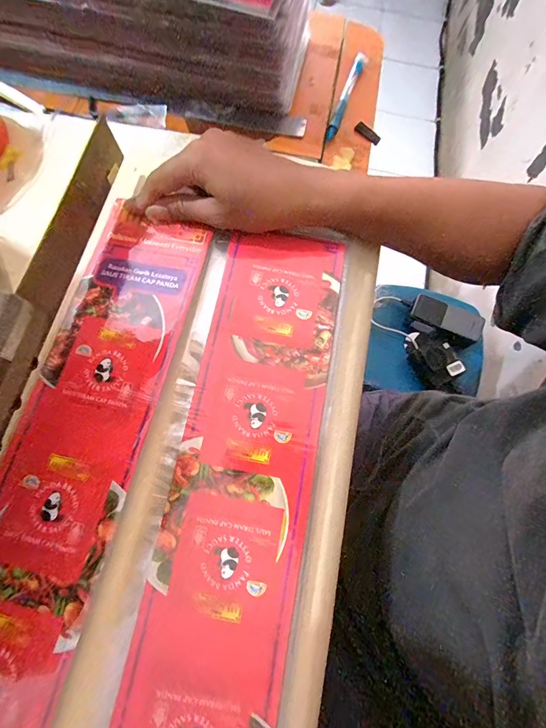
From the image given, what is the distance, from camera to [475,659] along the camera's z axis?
0.32 metres

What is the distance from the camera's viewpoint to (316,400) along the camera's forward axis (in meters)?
0.30

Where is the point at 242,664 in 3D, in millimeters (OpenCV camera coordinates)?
(-20, 202, 246)

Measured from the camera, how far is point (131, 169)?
0.37 m

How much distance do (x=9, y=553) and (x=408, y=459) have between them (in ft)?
1.27

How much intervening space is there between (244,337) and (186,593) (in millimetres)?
195

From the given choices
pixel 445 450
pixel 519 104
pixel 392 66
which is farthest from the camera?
pixel 392 66

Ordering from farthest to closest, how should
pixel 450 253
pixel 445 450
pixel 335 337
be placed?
pixel 445 450, pixel 450 253, pixel 335 337

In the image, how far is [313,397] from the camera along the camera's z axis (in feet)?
0.98

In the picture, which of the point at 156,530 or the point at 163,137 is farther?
the point at 163,137

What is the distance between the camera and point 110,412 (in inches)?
11.40

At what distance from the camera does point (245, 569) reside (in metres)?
0.26

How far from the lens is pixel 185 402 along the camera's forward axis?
29.2cm

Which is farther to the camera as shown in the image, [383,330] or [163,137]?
[383,330]

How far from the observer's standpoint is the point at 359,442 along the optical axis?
1.532 feet

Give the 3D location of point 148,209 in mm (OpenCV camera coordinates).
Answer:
(-113, -140, 331)

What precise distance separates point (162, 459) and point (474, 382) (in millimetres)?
592

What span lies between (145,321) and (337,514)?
0.751 ft

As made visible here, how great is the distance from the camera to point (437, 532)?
374 millimetres

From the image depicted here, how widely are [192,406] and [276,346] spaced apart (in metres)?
0.09

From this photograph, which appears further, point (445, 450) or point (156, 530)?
point (445, 450)

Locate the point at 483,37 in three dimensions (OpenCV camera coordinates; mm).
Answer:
(740, -1151, 1284)
